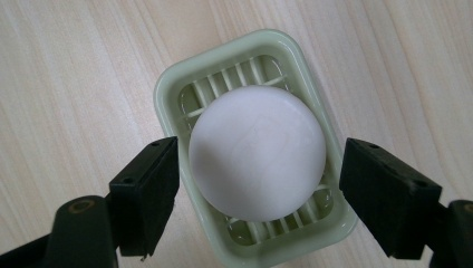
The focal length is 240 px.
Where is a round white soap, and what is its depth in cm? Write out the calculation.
Position in the image: (257, 152)
Endpoints: (189, 153), (325, 153)
Apparent span = 325 - 189 = 136 px
Physical span ~ 6.3 cm
Depth = focal length * physical span / apparent span = 240 * 6.3 / 136 = 11.1 cm
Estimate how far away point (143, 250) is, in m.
0.07
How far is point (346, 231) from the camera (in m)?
0.13
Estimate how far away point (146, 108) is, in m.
0.17
